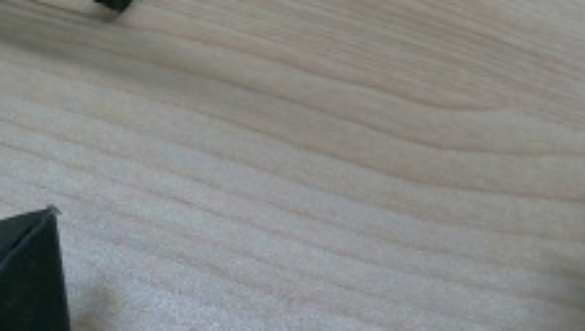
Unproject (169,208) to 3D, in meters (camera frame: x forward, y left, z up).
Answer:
(0.106, 0.023, -0.008)

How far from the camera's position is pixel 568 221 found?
4.15 inches

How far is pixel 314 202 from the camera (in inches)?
4.22

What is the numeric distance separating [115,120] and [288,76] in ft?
0.123

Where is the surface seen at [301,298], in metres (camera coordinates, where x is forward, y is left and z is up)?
(0.098, -0.002, -0.023)

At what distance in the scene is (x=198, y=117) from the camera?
117mm

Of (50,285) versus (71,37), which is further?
(71,37)

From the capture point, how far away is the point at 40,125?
0.380ft

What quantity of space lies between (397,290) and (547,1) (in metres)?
0.081

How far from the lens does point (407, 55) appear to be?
0.411ft

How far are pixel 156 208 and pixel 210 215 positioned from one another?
0.035 ft

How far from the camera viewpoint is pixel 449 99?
0.119 metres

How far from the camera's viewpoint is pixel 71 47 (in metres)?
0.126

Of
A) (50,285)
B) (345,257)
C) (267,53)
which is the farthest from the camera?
(267,53)

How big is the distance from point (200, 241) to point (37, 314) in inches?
1.37

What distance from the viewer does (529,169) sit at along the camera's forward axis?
111 mm

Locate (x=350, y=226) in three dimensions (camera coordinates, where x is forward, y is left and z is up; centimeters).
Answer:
(10.5, -1.1, -1.1)

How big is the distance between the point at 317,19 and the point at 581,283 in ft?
0.254

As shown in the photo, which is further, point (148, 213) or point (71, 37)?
point (71, 37)

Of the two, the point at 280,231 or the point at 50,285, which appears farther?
the point at 280,231

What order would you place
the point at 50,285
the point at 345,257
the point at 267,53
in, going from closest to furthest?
the point at 50,285 → the point at 345,257 → the point at 267,53

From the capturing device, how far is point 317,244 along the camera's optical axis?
0.103 metres

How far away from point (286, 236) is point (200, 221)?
1.6cm
